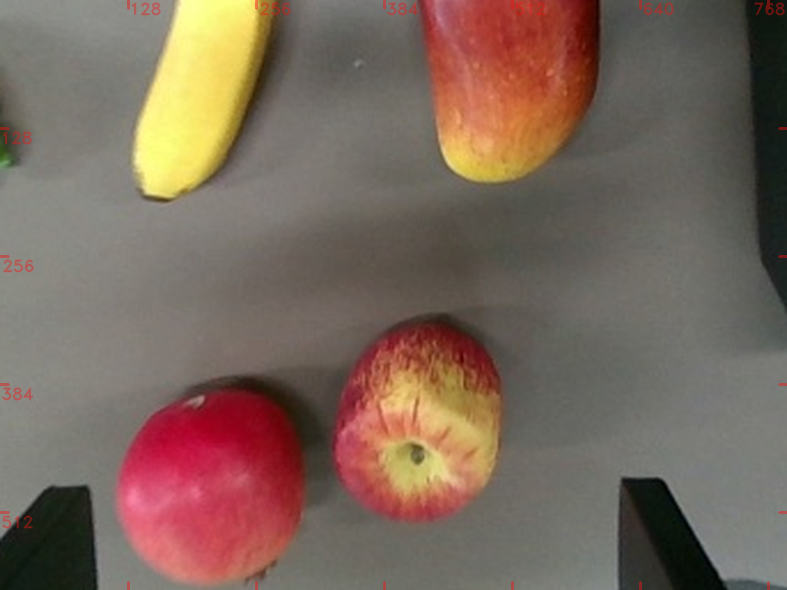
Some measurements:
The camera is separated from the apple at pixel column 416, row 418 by 334 mm.
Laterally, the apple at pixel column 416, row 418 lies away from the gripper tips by 9 mm right.
